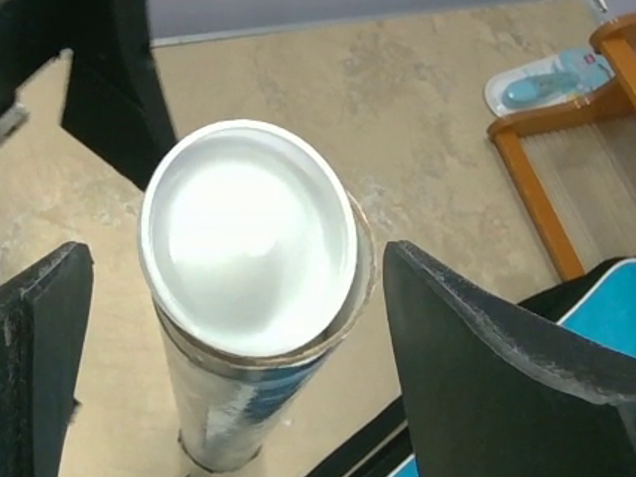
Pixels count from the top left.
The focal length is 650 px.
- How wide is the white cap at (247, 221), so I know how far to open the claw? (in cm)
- I'd say 6 cm.
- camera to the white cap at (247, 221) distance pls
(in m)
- Looks like 0.19 m.
